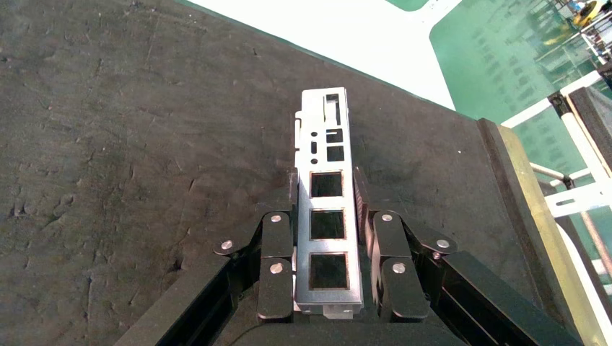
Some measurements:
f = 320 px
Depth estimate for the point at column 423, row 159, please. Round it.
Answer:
26 centimeters.
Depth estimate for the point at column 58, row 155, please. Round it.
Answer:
13 centimeters.
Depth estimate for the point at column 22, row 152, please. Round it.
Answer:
13 centimeters.
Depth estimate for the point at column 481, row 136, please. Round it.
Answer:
33 centimeters.
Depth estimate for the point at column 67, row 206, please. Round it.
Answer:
13 centimeters.
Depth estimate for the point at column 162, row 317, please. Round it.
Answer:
8 centimeters.
